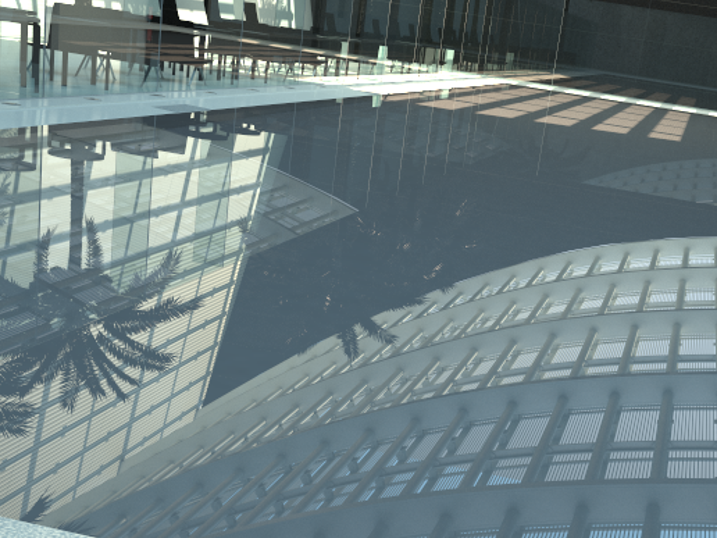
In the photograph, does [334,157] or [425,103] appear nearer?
[334,157]

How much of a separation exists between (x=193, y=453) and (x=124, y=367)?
0.91 m

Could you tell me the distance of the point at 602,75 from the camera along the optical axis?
38.0 metres

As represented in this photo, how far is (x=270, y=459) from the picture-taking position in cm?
389

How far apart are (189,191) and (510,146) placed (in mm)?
7996

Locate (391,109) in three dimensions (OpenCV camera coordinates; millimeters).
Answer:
(542, -2508, 19945)

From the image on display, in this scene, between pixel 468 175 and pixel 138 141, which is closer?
pixel 138 141

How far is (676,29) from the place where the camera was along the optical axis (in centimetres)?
3723

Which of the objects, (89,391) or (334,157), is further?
(334,157)

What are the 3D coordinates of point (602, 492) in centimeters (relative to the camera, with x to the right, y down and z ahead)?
(81, 74, 393)

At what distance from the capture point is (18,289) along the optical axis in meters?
5.64

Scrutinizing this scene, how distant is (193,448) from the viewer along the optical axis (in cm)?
391

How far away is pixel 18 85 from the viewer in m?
13.1

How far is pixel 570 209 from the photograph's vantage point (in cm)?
1093

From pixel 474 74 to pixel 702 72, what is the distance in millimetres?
6888

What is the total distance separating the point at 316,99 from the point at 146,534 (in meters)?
16.8

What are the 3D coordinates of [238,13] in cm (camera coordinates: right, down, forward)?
(-172, -366, 1861)

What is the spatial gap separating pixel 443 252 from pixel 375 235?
0.53 metres

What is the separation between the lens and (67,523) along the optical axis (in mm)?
3241

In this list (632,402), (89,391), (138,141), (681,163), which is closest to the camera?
(89,391)

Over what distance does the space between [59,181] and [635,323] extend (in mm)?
4247

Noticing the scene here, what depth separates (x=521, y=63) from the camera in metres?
38.7

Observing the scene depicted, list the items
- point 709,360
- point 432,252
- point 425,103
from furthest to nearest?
point 425,103, point 432,252, point 709,360
